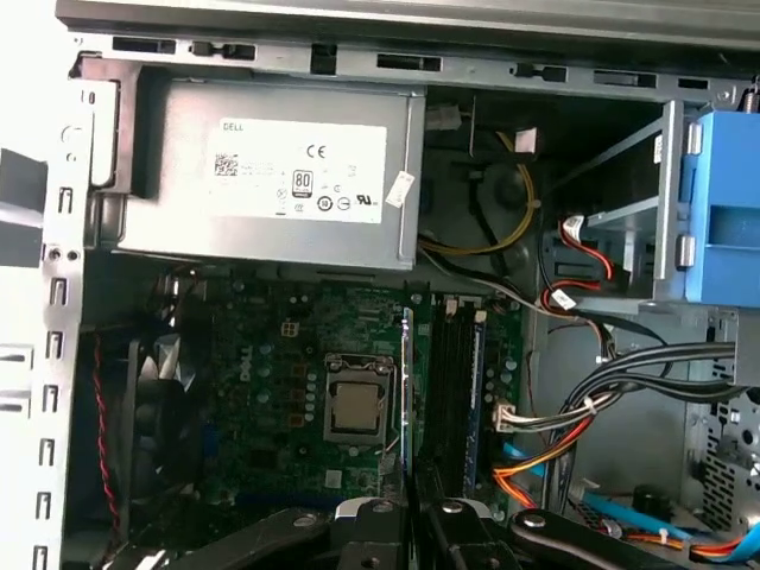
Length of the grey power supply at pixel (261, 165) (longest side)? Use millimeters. 118 millimeters.
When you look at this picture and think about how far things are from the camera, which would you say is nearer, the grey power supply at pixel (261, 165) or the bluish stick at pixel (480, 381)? The grey power supply.
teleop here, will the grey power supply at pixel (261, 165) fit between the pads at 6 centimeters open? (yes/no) No.
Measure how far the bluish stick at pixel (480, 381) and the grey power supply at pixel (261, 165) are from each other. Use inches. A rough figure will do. 8 inches.
